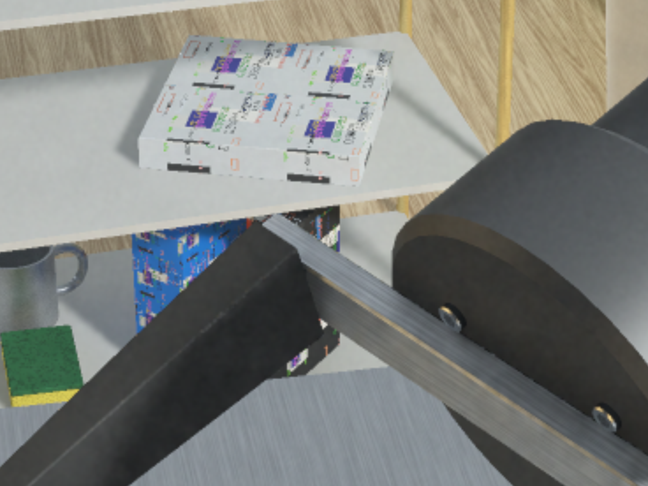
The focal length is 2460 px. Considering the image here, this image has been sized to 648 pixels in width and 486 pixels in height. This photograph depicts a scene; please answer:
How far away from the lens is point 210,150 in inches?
90.84

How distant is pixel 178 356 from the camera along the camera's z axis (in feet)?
1.321

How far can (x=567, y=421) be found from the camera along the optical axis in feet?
1.241

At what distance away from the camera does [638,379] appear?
359mm

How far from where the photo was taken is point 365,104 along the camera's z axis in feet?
7.771

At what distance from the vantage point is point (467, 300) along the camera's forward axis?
387 mm
